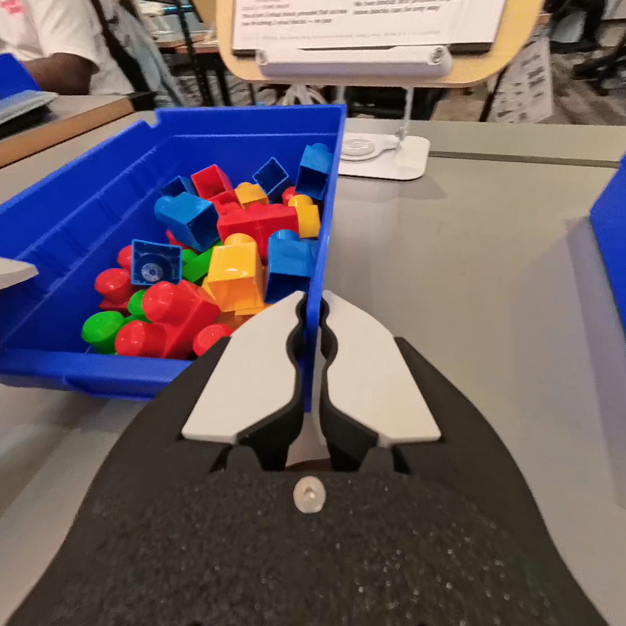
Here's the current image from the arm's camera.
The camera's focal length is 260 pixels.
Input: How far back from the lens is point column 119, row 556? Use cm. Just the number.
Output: 4.2
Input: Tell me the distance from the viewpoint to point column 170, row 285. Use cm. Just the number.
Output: 17.3
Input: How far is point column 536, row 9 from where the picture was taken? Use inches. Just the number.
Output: 9.3
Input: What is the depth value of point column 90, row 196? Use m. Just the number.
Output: 0.220
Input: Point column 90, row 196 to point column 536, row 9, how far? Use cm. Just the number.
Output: 42.7
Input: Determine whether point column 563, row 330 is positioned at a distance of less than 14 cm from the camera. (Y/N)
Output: N
